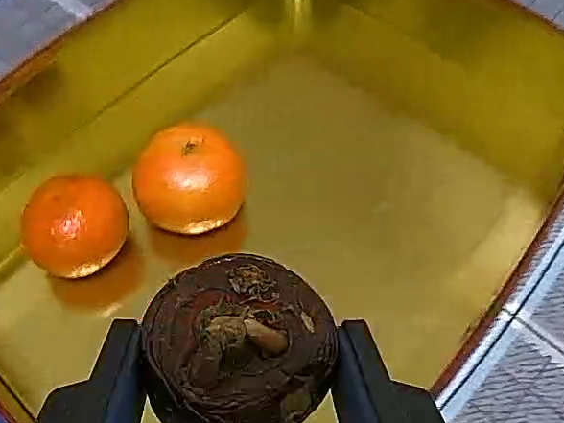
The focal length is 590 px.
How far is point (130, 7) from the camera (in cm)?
22.9
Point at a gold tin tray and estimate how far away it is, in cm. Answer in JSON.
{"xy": [394, 187], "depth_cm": 22.4}
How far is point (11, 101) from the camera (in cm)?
20.9
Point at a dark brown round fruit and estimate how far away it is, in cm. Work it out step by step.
Location: (242, 381)
Edges: (143, 352), (338, 352)
Size in pixels = 338 - 143 = 195 px
Real size: about 3.6 cm
Distance = focal length * real size / size in pixels = 590 * 3.6 / 195 = 10.9 cm
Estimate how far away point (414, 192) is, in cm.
22.3
